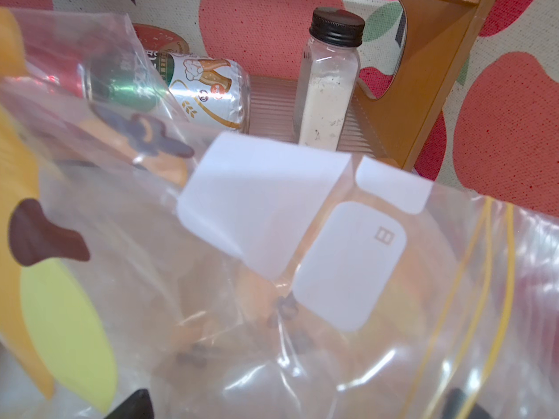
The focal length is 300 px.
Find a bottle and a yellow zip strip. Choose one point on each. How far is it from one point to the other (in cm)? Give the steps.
Bottle: at (331, 58), depth ≈ 23.7 cm
Yellow zip strip: at (461, 418), depth ≈ 8.8 cm
Gap in the image plane ≈ 18.5 cm
Depth gap = 23.7 − 8.8 = 14.9 cm
Straight-line distance = √(gap in the image plane² + depth gap²) = √(18.5² + 14.9²) = 23.8 cm
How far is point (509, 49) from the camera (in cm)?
30.9
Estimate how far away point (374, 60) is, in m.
0.44
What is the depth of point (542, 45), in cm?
27.8
